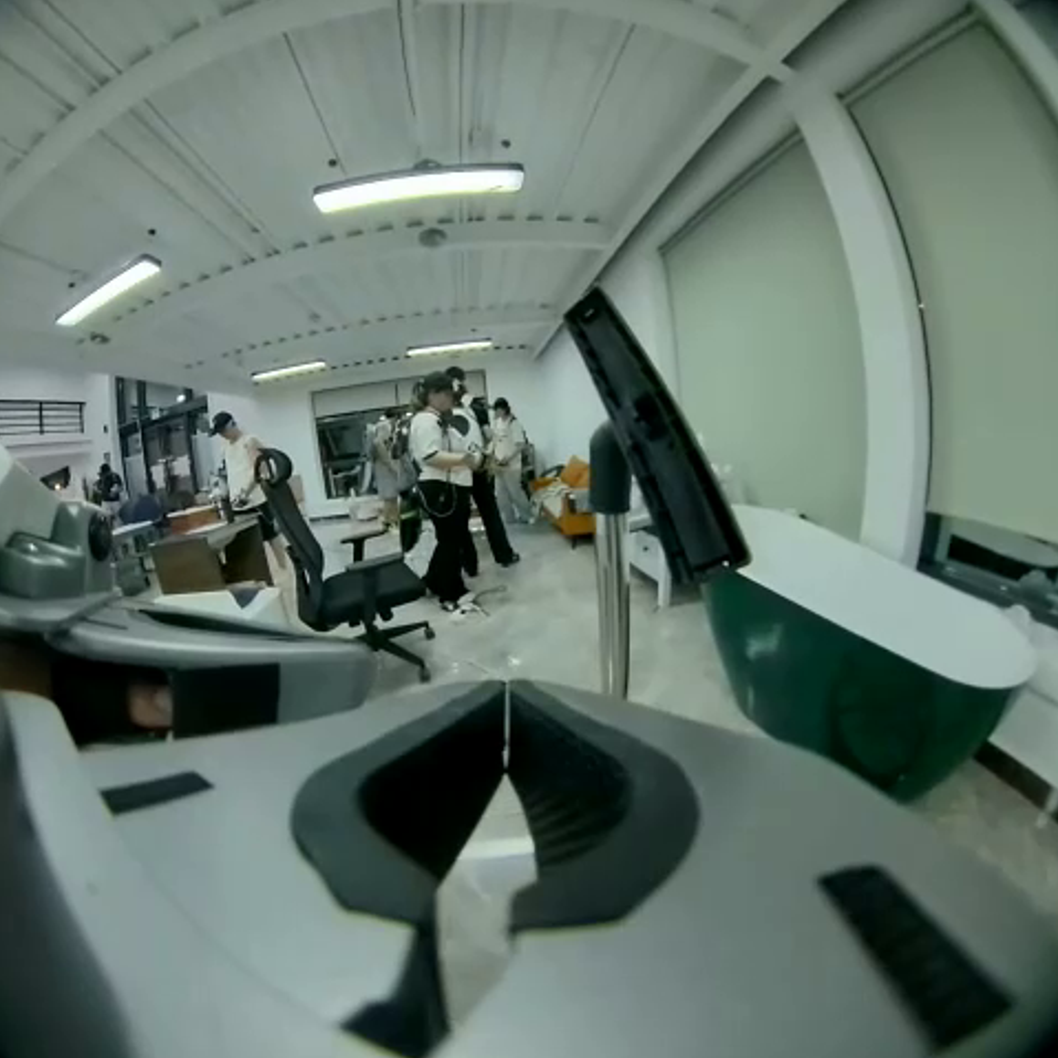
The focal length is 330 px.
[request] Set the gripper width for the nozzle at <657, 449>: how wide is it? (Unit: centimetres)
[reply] 4.9 cm
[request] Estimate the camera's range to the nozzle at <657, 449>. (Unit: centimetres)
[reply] 21.8 cm
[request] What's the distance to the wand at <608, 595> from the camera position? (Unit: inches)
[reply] 12.0 in
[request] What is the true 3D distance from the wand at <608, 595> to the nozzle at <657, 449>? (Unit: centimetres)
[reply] 14.9 cm
